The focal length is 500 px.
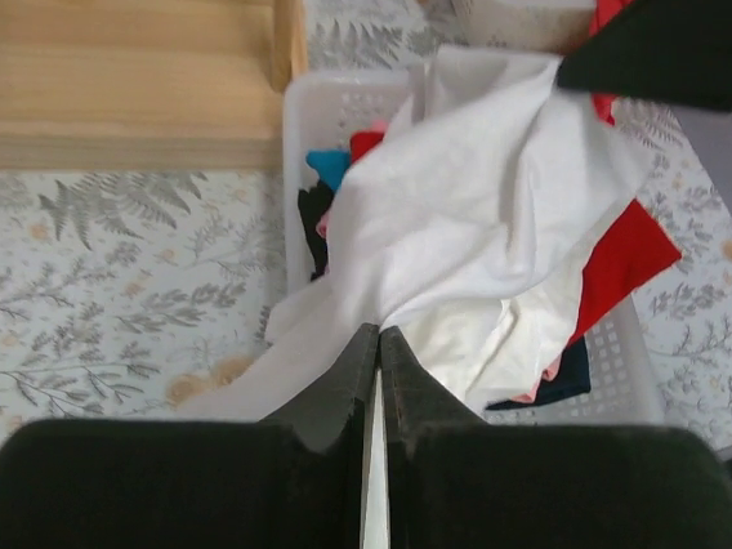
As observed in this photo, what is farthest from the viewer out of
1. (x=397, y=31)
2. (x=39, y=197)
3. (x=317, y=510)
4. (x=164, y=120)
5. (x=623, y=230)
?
(x=397, y=31)

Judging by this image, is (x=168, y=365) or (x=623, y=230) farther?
(x=168, y=365)

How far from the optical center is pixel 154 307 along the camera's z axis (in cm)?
43.0

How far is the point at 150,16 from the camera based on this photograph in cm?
54.2

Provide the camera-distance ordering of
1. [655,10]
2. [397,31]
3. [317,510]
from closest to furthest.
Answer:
[317,510] → [655,10] → [397,31]

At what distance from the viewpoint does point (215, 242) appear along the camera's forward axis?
462mm

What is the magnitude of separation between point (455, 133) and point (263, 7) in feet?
1.51

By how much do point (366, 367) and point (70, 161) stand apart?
44.8cm

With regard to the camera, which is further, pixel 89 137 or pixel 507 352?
pixel 89 137

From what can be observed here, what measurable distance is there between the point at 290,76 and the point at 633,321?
0.39 meters

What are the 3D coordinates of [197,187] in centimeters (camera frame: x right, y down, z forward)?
(-15.9, -8.2, 48.0)

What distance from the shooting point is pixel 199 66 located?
0.53 meters

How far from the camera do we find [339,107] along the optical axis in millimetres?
444

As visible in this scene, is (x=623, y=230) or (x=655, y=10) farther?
(x=623, y=230)

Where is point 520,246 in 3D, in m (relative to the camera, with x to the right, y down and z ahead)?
(0.062, -0.011, 0.198)

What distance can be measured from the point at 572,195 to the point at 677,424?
0.37 meters

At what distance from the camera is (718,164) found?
0.61 metres

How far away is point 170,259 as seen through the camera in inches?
17.67

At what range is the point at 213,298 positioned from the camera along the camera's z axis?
0.44 meters

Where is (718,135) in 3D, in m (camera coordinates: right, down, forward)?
(0.445, -0.175, 0.608)

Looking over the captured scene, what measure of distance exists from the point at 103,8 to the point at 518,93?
50.7 cm

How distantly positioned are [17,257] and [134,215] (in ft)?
0.32

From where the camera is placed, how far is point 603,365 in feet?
1.30
